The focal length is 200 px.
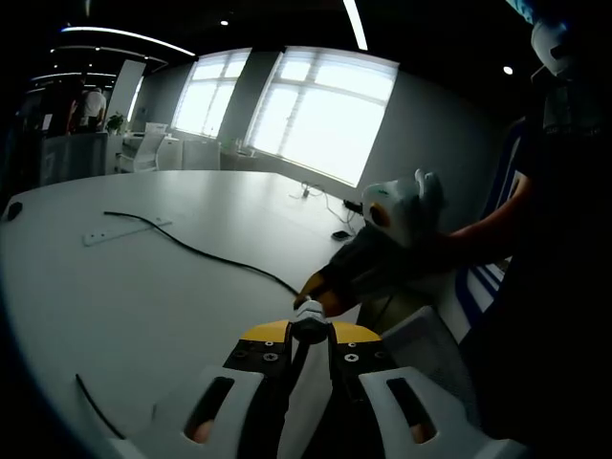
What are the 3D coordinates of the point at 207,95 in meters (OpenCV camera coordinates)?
(-2.023, -2.725, 2.965)

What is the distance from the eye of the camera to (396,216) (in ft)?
0.57

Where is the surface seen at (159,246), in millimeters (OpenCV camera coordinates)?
(-369, 34, 396)

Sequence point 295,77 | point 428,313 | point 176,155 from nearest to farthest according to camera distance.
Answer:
point 428,313 < point 295,77 < point 176,155

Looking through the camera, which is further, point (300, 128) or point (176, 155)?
point (176, 155)

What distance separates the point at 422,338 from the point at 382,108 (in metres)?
2.58

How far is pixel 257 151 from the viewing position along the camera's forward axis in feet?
9.03

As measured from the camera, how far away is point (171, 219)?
1.720 ft

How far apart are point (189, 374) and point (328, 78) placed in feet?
10.14

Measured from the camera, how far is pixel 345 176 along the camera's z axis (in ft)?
8.00

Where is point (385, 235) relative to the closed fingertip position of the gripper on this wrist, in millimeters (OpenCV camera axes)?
(78, -55, 91)

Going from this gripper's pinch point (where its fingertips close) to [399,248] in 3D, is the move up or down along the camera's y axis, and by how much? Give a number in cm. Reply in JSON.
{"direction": "up", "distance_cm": 4.2}

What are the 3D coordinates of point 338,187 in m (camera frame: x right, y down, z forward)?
(0.357, -0.545, 2.429)

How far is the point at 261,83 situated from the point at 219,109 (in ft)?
3.21

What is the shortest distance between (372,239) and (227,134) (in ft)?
11.33

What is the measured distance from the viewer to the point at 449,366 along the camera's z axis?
17.2cm

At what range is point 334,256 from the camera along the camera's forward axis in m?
0.25

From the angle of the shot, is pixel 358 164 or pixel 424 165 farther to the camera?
pixel 358 164

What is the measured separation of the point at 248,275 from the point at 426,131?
2.42m

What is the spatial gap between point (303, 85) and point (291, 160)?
116.1 centimetres

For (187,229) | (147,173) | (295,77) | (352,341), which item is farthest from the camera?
(295,77)

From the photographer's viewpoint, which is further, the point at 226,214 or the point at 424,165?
the point at 424,165

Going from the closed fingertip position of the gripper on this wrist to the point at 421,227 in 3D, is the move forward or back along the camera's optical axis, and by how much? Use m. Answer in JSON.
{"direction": "forward", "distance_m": 0.056}

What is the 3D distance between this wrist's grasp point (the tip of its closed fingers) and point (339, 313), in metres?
0.09

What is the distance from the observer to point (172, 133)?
3408mm

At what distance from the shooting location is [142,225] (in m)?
0.43

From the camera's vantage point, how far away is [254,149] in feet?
9.13
